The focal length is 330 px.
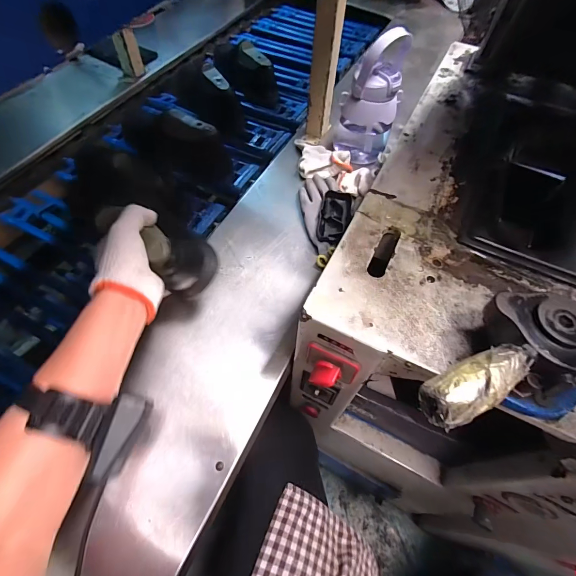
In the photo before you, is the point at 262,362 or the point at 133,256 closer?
the point at 133,256

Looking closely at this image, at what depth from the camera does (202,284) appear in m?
0.444

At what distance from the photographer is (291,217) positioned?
2.022ft

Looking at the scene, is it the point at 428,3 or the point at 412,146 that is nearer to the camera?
the point at 412,146

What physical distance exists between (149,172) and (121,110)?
1.481ft

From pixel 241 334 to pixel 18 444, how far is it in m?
0.281

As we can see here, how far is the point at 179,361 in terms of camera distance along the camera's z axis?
466mm

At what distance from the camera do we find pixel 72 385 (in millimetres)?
290

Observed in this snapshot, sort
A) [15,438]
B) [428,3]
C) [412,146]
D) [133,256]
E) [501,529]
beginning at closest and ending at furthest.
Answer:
[15,438] → [133,256] → [412,146] → [501,529] → [428,3]

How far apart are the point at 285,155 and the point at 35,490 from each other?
0.663 metres

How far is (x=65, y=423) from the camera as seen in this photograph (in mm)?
275

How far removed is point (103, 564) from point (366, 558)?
14.78 inches

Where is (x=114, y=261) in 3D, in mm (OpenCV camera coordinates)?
(-175, -26, 333)

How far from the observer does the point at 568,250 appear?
0.408 metres

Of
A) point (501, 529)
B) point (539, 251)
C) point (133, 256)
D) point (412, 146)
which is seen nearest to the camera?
point (133, 256)

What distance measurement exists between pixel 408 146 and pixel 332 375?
0.361 m

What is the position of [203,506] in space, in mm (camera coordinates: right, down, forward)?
(-98, 251, 385)

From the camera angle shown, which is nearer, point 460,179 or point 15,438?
point 15,438

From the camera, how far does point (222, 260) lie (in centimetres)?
55.8

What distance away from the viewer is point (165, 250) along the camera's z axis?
1.235 feet

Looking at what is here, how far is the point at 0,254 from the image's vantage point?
1.940ft

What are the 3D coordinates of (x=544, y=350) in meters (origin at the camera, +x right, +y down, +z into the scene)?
(0.194, 0.047, 0.257)

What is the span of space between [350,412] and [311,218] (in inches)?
14.79
